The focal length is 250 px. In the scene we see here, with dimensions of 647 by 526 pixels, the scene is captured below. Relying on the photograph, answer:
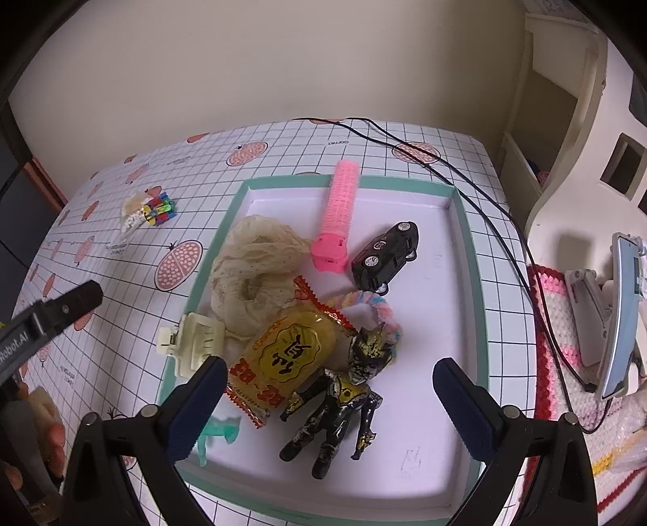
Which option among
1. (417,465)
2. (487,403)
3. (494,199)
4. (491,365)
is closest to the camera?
(487,403)

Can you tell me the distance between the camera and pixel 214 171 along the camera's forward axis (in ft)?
1.052

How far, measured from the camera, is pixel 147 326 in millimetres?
206

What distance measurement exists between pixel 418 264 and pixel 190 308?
195 millimetres

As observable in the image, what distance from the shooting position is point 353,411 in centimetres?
13.1

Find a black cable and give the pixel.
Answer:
(460,173)

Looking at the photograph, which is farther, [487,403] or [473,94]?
[473,94]

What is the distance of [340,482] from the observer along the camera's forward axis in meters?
0.130

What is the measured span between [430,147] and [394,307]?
0.256 meters

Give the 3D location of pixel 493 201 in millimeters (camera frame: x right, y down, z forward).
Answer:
(192, -96, 230)

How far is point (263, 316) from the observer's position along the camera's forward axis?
0.167m

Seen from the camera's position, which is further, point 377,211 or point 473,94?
point 473,94

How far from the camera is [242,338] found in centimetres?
17.2

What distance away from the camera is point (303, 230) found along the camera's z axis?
0.769 ft

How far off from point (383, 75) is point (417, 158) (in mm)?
196

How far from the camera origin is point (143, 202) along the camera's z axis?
277 millimetres

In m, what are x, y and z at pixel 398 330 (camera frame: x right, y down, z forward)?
(0.051, 0.033, 0.171)

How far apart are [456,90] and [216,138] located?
448mm
